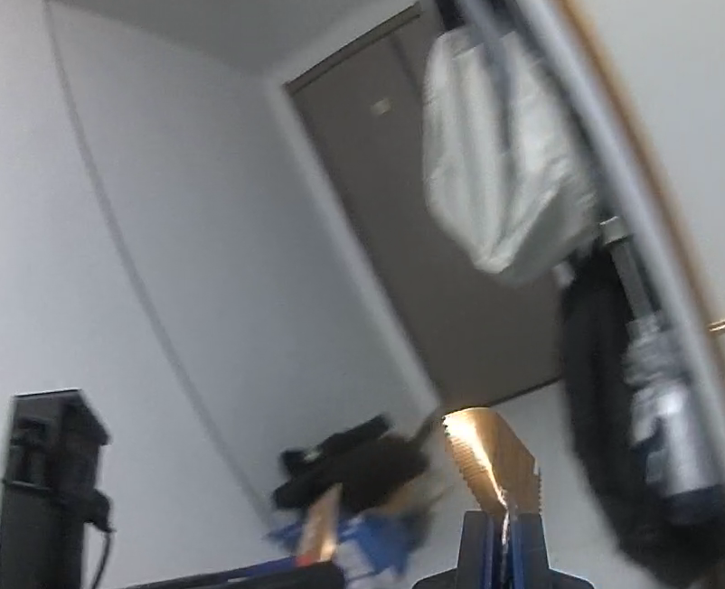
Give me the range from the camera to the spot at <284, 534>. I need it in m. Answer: 1.568m.
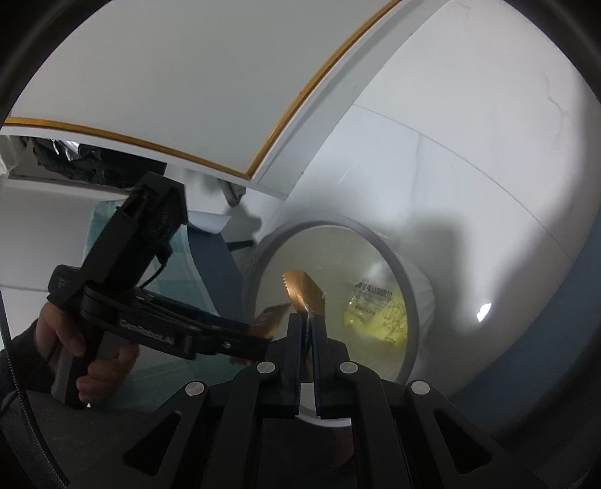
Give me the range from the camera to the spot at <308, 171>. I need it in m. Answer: 0.530m.
